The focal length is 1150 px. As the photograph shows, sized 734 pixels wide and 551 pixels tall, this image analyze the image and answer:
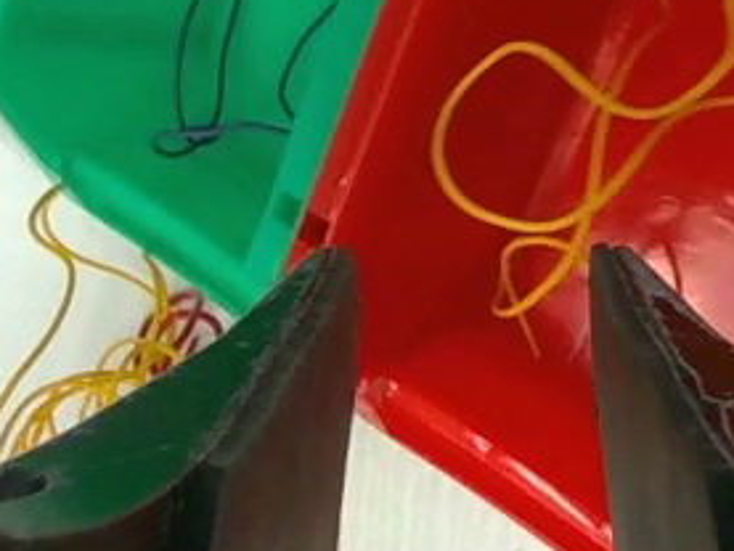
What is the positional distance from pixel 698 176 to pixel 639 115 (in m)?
0.020

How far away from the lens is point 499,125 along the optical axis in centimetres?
25.8

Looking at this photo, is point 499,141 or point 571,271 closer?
point 499,141

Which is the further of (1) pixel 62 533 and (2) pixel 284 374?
(2) pixel 284 374

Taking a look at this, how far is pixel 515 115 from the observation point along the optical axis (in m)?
0.261

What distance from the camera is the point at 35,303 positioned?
421 mm

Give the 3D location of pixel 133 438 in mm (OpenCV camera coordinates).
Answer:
(-17, 12, 89)

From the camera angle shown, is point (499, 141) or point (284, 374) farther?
point (499, 141)

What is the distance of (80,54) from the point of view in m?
0.320

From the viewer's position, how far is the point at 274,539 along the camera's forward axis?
0.297ft

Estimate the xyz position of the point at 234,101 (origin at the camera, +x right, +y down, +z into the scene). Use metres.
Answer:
(-0.039, -0.053, 0.349)

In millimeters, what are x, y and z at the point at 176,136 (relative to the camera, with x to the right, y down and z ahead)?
(-56, -43, 349)

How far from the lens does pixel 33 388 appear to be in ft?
1.398

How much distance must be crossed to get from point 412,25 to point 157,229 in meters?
0.122

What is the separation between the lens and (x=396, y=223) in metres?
0.249

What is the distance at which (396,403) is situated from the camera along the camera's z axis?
0.272 meters

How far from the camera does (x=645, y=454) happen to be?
96 millimetres

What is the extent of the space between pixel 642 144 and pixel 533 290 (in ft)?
0.158

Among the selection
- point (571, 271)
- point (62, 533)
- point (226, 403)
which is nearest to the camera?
point (62, 533)

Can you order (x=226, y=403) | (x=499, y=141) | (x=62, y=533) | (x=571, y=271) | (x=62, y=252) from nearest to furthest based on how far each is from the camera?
(x=62, y=533) < (x=226, y=403) < (x=499, y=141) < (x=571, y=271) < (x=62, y=252)

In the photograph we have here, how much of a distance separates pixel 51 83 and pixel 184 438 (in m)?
0.250

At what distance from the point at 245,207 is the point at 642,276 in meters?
0.209

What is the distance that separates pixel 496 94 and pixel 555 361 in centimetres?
7.3
